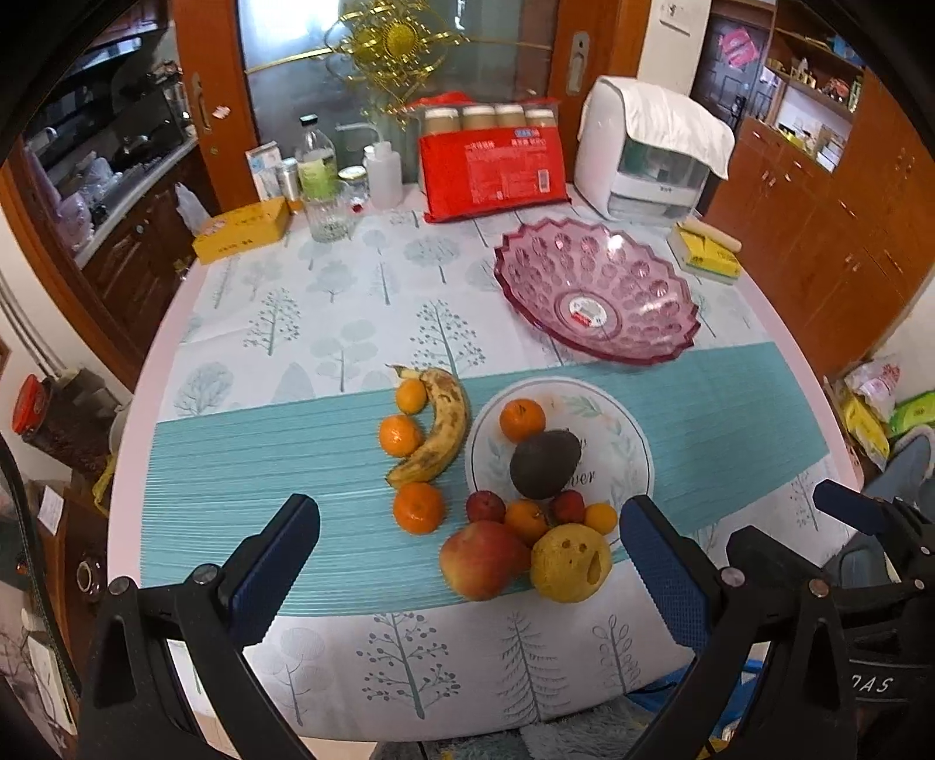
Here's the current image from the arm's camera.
To centre the yellow box at (255, 225) in a zoomed-in view, which direction should the image itself be dragged, left or right?
(A) right
(B) left
Answer: A
In a horizontally flipped print of this photo, which half, right or left, should you tell a friend to check for the yellow box at (255, 225)?
(A) left
(B) right
Answer: B
